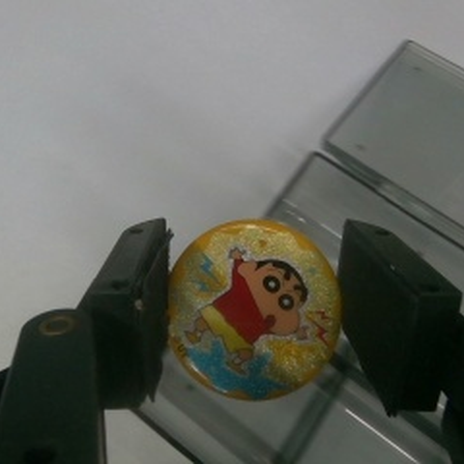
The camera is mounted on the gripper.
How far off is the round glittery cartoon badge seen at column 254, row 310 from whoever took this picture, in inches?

3.3 in

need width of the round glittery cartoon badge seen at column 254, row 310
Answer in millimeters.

35 mm

